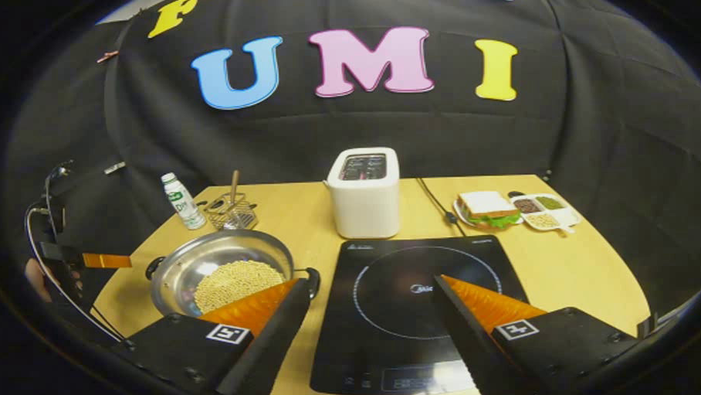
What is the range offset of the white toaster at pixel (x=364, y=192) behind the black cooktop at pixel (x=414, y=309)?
13.4cm
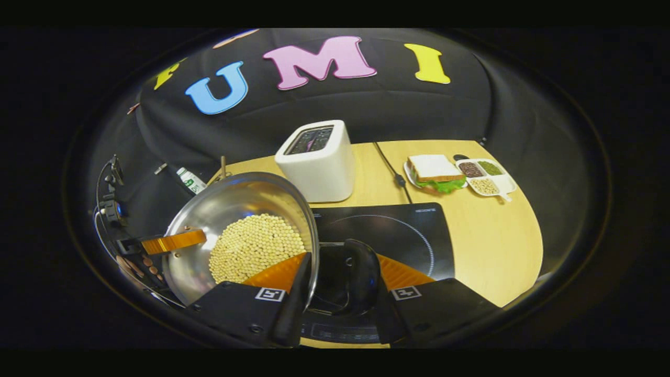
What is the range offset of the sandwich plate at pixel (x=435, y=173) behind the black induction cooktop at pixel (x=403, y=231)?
4.6cm
